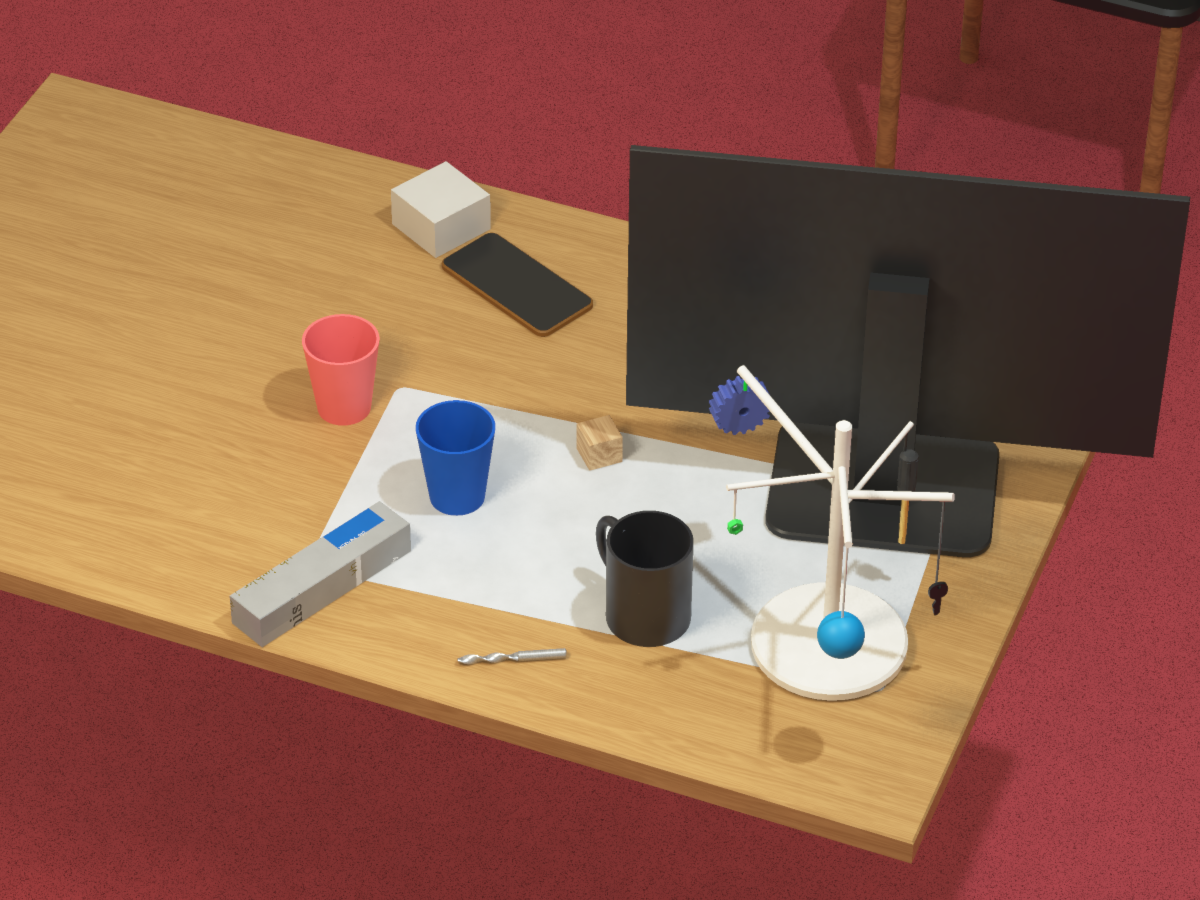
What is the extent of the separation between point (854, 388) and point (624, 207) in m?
1.77

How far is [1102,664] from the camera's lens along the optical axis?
4701 mm

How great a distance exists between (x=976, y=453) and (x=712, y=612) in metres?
0.34

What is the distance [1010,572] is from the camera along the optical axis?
3.63m

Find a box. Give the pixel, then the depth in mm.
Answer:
(440, 209), 3951 mm

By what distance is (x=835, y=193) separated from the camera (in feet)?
11.37

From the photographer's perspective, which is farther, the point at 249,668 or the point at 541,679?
the point at 249,668

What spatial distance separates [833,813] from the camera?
339.9cm

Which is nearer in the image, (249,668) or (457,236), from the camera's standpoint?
(457,236)

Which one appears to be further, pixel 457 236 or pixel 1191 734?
pixel 1191 734

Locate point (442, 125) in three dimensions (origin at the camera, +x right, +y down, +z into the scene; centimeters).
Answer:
(-22.9, -47.2, 549.3)

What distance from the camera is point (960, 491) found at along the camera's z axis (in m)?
3.70

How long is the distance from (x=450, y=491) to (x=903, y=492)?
49.1 cm

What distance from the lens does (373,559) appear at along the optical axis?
3.60 m

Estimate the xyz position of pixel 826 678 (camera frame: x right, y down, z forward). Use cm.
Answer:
(21.0, 21.2, 350.3)

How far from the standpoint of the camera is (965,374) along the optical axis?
11.777ft

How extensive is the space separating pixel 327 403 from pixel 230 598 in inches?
11.42

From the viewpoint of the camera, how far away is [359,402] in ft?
12.32
